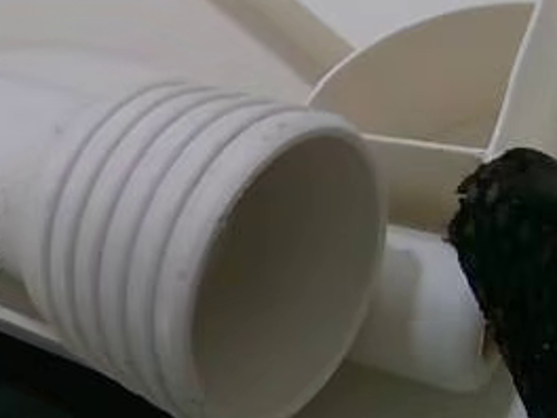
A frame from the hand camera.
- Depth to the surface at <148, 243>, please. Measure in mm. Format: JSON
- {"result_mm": 101}
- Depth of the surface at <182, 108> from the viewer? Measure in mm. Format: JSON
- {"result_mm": 109}
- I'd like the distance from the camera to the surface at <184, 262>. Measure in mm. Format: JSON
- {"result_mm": 99}
